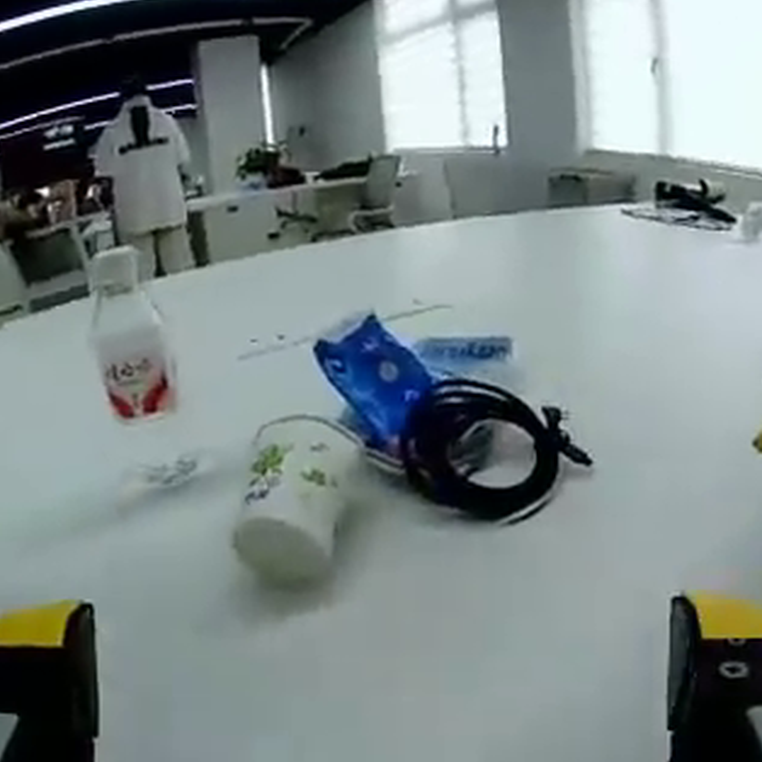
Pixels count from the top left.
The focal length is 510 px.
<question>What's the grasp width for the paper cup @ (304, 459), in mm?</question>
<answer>I'd say 54 millimeters.</answer>
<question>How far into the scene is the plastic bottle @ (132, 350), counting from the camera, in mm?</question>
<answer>309 millimeters.</answer>
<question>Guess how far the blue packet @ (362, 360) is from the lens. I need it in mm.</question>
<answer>The blue packet @ (362, 360) sits about 391 millimeters away.</answer>
